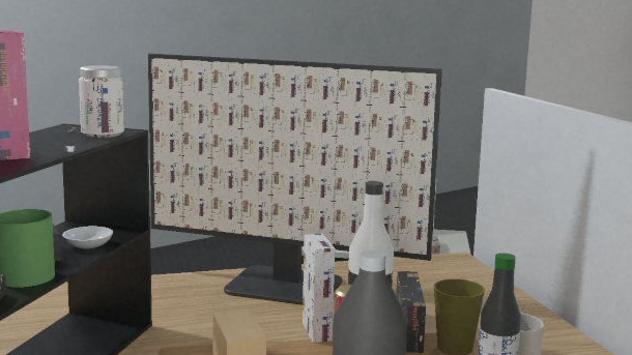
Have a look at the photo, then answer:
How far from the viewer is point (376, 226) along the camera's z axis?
1.301 m

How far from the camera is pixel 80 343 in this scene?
4.475ft

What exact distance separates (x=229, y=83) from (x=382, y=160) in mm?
352

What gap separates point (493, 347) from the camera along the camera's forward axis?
3.831ft

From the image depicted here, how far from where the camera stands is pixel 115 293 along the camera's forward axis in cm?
145.3

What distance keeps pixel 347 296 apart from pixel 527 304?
0.792 metres

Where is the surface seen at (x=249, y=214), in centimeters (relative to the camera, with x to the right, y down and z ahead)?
(-14.0, 7.8, 164.5)

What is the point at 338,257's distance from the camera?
239.6 cm

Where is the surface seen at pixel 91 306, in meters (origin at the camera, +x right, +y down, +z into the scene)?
(-0.417, 0.241, 1.474)

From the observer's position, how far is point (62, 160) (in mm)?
1131

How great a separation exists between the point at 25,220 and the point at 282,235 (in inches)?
22.93

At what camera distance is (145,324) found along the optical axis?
144.4cm

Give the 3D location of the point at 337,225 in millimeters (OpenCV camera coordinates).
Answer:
(44, 97, 1592)

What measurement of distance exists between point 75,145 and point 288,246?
0.563 m

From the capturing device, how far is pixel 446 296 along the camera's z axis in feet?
4.354

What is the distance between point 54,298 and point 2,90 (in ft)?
2.017

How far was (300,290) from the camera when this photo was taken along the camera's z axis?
63.62 inches
